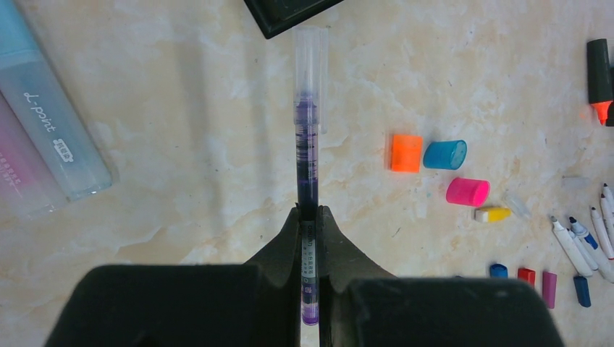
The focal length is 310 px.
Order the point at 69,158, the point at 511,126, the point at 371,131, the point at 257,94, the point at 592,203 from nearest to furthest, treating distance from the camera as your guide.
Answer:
the point at 69,158
the point at 257,94
the point at 371,131
the point at 511,126
the point at 592,203

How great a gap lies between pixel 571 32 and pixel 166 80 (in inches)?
17.19

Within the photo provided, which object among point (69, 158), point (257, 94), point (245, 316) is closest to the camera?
point (245, 316)

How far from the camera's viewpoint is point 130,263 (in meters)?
0.19

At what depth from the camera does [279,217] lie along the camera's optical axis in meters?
0.23

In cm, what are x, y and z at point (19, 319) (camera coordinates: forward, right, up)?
(17.3, -16.2, -8.1)

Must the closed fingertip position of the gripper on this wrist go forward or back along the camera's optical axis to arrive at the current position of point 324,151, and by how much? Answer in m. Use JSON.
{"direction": "forward", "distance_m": 0.092}

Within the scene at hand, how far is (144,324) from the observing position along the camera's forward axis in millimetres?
31

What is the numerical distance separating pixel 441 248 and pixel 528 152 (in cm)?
15.5

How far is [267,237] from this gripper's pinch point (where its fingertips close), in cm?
8.9

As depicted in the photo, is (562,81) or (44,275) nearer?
(44,275)

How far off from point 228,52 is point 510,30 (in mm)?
289

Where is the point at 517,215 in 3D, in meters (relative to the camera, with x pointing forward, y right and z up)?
(0.335, 0.221, -0.046)

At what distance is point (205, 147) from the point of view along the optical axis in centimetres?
20.6

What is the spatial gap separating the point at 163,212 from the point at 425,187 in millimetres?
215

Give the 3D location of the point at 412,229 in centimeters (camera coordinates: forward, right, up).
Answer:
(28.1, 9.0, -5.0)

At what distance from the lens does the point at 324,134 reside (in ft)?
0.79

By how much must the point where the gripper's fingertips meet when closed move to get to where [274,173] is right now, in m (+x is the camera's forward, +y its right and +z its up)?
(0.077, -0.027, 0.020)

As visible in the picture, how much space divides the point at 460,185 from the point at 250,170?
0.19 meters

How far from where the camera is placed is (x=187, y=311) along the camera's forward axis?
0.105ft

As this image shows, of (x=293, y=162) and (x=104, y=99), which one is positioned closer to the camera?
(x=104, y=99)

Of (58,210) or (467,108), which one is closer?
(58,210)

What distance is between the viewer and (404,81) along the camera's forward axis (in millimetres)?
267

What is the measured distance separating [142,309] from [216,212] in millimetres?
186

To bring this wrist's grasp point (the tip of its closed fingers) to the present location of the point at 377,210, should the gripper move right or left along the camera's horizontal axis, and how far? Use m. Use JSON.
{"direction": "right", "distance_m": 0.055}

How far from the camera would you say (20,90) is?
15.4 centimetres

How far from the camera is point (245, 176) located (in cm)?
21.8
